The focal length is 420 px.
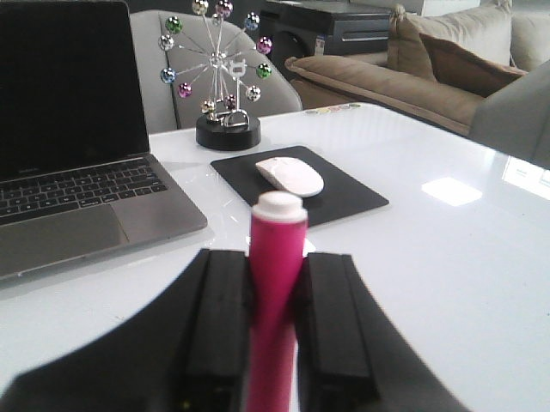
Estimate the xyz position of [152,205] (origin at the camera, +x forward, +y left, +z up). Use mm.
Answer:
(477, 139, -21)

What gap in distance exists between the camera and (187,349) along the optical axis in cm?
7.7

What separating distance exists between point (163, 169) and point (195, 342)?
19.68 inches

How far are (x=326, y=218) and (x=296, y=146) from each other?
0.710ft

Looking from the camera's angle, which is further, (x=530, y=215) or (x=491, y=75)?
(x=491, y=75)

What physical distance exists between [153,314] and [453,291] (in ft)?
1.210

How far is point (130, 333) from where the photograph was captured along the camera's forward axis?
0.249 feet

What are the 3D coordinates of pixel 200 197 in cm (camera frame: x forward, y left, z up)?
(51.9, 9.3, -1.3)

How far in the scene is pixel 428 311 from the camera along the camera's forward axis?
0.368 meters

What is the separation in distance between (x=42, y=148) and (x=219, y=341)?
1.767ft

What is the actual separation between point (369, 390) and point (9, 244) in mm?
427

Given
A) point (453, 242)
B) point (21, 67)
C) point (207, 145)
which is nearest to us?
point (453, 242)

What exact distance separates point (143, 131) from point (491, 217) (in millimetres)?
464

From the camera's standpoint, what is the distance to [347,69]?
1.477 meters

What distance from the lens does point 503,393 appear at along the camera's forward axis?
298mm

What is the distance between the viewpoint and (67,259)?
0.389 metres

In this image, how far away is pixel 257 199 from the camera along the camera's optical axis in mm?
518

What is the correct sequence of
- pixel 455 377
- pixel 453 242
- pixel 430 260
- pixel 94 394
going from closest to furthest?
pixel 94 394
pixel 455 377
pixel 430 260
pixel 453 242

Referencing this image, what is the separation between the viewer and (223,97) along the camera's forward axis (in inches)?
25.98

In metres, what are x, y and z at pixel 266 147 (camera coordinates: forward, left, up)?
(0.669, 0.014, 0.063)

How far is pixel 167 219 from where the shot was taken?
0.454 m

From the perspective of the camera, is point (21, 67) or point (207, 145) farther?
point (207, 145)

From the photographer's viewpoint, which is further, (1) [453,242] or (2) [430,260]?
(1) [453,242]
